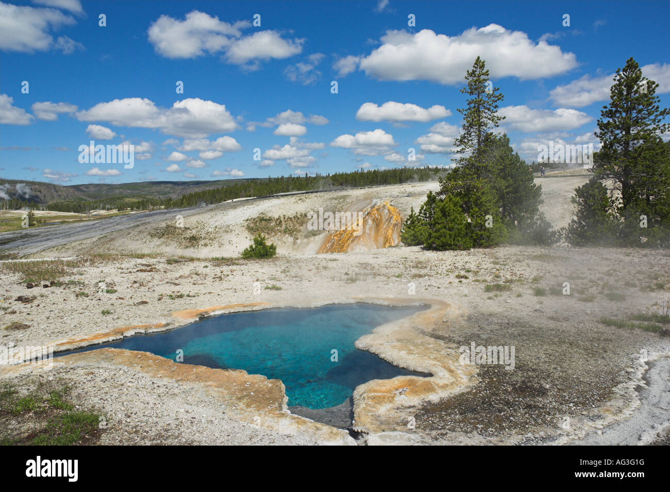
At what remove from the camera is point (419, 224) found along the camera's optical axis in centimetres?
3281

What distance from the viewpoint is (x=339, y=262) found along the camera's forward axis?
26.8 meters

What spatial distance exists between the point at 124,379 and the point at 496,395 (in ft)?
32.3

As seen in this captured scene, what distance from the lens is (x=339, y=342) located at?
13742mm

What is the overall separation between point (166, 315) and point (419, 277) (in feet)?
46.0

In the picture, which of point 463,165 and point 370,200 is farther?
point 370,200

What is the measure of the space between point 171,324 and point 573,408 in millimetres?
13695

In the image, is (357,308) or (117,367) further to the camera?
(357,308)

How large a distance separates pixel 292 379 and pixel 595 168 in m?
25.7

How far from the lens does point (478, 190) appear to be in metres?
29.8

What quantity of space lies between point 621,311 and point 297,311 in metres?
14.0

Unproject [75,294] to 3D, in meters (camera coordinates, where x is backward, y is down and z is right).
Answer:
(-18.12, 2.45, -13.06)

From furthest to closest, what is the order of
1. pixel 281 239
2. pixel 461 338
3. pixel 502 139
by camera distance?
pixel 281 239 > pixel 502 139 > pixel 461 338

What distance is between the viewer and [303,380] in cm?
1091

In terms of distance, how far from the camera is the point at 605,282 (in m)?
18.5

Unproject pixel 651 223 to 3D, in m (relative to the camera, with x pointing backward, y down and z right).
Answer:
(-23.86, -1.52, 20.95)

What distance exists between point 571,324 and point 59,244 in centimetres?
5878

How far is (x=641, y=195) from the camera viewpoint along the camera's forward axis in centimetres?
2419

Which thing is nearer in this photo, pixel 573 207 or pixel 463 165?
pixel 463 165

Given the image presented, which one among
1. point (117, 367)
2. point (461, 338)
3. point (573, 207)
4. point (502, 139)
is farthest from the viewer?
point (573, 207)

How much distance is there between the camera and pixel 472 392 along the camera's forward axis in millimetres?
9211

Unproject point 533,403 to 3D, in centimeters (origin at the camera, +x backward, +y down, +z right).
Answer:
(-858, 374, 472)

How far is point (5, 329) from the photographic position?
1341 centimetres
